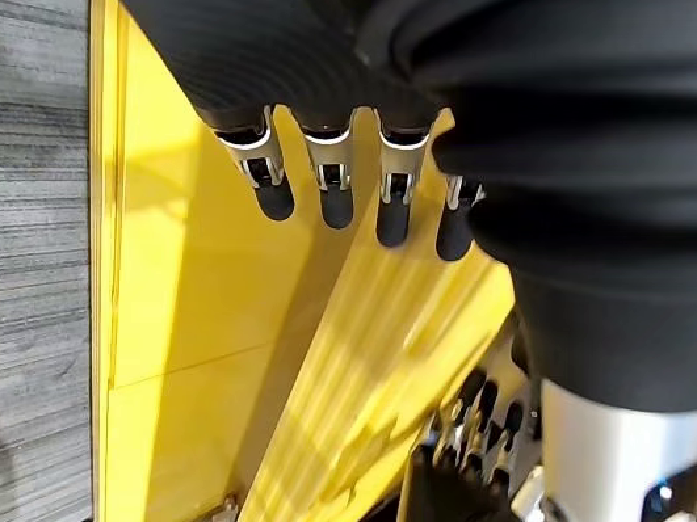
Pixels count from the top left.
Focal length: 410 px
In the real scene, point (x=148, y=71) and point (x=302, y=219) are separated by 28.1 centimetres, point to point.
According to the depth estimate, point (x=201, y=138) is 46.4 centimetres from the camera.
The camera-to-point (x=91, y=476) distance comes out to 91.5 centimetres.
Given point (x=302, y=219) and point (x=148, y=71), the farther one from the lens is point (x=302, y=219).
